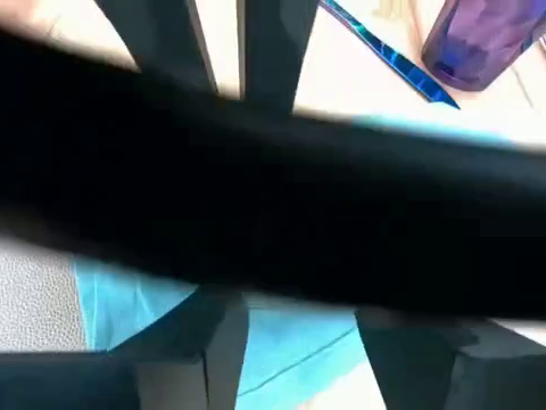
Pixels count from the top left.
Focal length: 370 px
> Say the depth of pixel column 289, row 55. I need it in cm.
6.9 cm
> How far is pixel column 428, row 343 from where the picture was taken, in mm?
65 mm
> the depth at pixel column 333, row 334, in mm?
167 mm
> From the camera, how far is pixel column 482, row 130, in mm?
270 mm
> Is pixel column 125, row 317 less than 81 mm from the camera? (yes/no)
No
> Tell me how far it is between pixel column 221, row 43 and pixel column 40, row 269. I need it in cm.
19.2 cm
